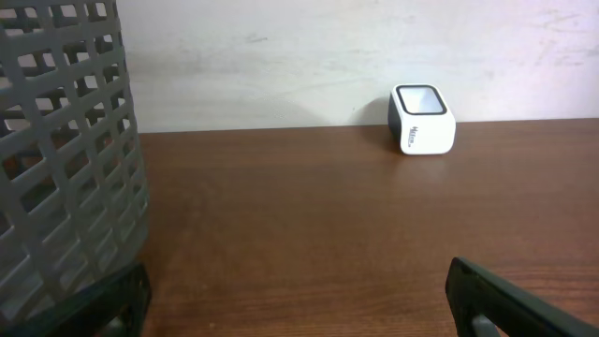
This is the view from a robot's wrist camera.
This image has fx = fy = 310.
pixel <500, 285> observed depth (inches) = 2.9
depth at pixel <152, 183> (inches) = 18.1
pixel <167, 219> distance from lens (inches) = 15.1
